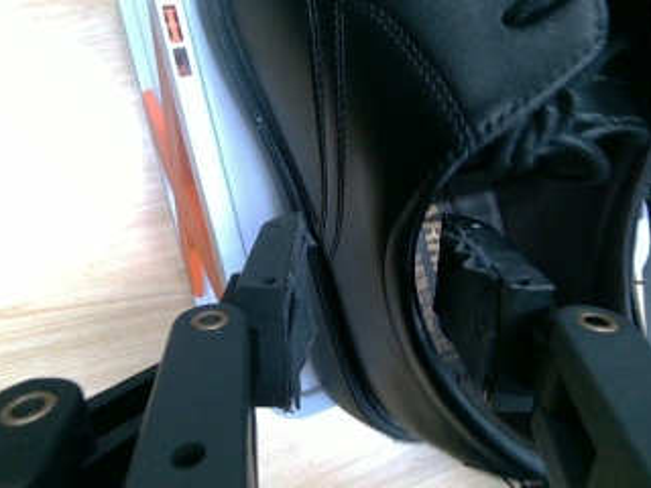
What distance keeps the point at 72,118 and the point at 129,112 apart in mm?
35

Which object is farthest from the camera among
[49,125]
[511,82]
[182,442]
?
[49,125]

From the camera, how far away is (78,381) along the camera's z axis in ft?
0.989

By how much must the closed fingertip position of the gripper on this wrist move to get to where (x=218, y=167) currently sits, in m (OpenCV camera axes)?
(-0.053, -0.032, 0.062)

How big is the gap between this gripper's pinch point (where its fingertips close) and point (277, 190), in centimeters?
7.7

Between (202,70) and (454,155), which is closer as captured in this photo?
(454,155)

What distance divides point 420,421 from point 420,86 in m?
0.103

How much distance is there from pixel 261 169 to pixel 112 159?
0.176m

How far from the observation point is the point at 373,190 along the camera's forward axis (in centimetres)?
11.1

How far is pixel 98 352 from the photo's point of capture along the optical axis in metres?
0.305

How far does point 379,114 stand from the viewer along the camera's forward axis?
0.114 meters

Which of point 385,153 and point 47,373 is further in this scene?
point 47,373

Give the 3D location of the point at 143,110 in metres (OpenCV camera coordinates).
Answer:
(-0.127, -0.093, 0.308)

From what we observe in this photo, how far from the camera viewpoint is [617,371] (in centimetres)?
6.1

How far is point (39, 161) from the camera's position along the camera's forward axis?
0.940 ft

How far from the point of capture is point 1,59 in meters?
0.276

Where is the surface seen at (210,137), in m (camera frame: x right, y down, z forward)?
(-0.044, -0.041, 0.171)

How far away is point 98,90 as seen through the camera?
0.973ft

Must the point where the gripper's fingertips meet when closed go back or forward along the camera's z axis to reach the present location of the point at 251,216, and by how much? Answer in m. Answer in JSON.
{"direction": "forward", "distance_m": 0.067}

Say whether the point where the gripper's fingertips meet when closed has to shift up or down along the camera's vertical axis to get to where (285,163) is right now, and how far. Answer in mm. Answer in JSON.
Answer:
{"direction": "up", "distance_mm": 32}

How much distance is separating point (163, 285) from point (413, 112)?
0.855 feet

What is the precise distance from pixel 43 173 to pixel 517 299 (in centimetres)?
30.7

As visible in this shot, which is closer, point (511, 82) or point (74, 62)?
point (511, 82)

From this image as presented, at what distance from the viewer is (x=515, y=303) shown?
79mm

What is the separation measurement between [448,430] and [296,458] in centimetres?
28.1

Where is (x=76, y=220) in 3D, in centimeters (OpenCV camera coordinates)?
(-16.7, -1.6, 29.6)

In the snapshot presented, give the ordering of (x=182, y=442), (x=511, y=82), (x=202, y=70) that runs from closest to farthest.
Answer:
(x=182, y=442) → (x=511, y=82) → (x=202, y=70)
